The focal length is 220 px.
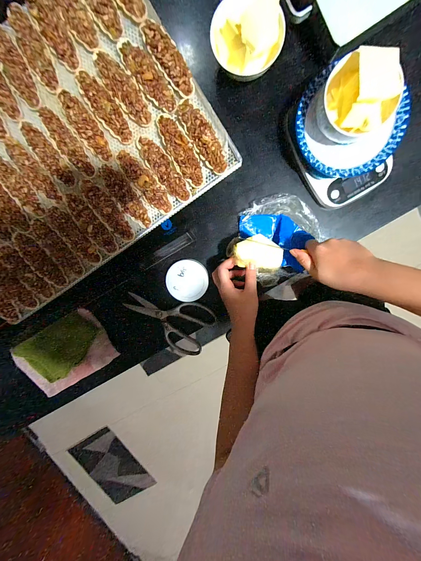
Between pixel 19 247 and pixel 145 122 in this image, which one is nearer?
pixel 145 122

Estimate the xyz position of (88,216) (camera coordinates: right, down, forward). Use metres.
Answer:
(-0.180, -0.094, 0.320)

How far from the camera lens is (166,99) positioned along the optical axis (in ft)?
0.952

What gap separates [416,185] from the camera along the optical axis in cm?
41.3

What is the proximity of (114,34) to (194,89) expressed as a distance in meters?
0.124

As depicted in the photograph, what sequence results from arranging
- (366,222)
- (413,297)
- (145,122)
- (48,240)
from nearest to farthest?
(413,297), (145,122), (48,240), (366,222)

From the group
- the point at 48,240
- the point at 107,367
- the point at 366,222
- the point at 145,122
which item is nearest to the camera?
the point at 145,122

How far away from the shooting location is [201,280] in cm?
45.3

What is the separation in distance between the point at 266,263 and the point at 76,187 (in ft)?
1.068

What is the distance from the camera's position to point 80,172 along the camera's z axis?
31.0 centimetres

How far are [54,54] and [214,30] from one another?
243 mm

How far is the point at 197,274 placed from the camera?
453mm

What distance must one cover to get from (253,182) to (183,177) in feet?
0.643

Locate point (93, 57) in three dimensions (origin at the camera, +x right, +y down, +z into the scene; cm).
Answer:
(-15.5, -29.6, 28.9)

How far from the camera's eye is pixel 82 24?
0.910 feet

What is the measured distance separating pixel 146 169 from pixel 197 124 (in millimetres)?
92

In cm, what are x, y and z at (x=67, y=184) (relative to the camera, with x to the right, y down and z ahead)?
(-20.8, -14.0, 31.5)

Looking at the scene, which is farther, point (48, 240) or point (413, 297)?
point (48, 240)

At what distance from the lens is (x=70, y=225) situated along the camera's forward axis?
32.6cm

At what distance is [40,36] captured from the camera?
0.279m

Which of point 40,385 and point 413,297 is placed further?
point 40,385

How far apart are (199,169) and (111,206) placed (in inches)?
5.42

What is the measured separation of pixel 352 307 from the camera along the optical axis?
35.6cm
